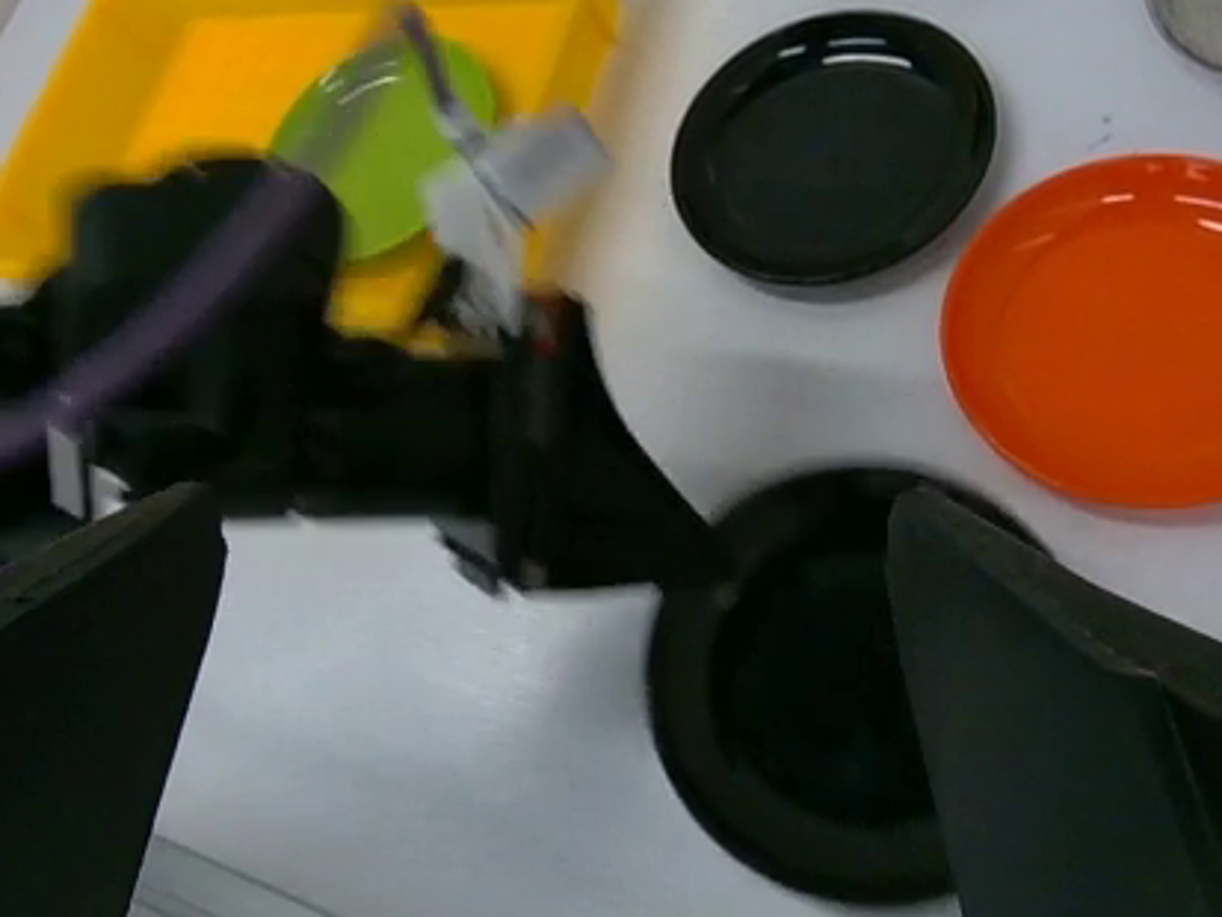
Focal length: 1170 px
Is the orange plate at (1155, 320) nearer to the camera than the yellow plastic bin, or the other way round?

the orange plate

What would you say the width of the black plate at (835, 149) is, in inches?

~5.8in

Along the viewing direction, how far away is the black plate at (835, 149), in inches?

~21.4in

